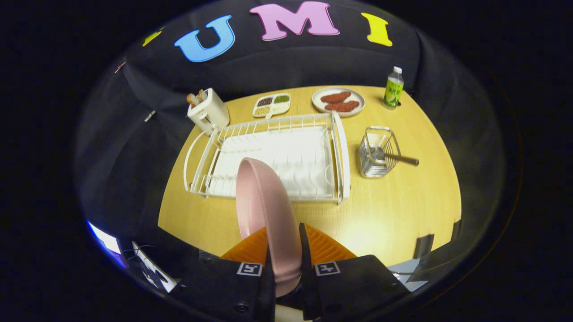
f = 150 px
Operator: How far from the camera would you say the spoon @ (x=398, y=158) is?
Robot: approx. 24 cm
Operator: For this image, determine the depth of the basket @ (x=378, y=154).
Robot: approx. 36 cm
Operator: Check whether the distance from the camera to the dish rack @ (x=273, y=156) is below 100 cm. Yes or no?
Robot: yes
